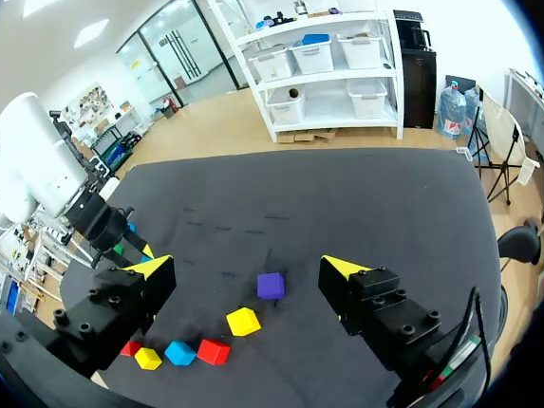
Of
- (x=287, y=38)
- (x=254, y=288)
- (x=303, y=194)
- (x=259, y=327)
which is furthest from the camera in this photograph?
(x=287, y=38)

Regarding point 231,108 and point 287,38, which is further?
point 231,108

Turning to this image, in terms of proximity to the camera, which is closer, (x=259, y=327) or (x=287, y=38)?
(x=259, y=327)

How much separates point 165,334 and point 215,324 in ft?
0.345

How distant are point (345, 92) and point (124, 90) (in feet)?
14.451

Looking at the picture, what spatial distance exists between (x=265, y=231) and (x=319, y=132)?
145.5 cm

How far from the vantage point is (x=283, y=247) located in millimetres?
309

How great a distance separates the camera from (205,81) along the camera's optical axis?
3.125 metres

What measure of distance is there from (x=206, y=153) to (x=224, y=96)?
5.977 ft

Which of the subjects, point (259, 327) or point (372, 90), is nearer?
point (259, 327)

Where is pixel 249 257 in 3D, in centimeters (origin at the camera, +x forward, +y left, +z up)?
(31.6, 3.6, -8.7)

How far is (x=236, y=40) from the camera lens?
107.5cm

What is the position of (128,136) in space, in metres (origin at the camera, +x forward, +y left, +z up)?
(3.283, 3.025, 1.406)

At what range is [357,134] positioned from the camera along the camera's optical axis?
1483 millimetres

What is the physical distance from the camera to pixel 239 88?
3149 millimetres

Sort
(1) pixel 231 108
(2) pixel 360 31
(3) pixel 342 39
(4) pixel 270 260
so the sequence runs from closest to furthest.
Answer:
(4) pixel 270 260 → (3) pixel 342 39 → (2) pixel 360 31 → (1) pixel 231 108

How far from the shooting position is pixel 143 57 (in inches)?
103.63

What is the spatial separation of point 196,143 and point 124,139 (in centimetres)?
228.0

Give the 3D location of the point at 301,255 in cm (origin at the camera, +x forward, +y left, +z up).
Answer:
(29.0, -4.4, -7.7)

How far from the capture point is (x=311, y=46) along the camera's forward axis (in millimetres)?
989

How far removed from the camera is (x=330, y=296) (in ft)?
0.308

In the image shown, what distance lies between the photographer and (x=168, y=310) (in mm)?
287

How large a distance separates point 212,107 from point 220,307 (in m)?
3.590
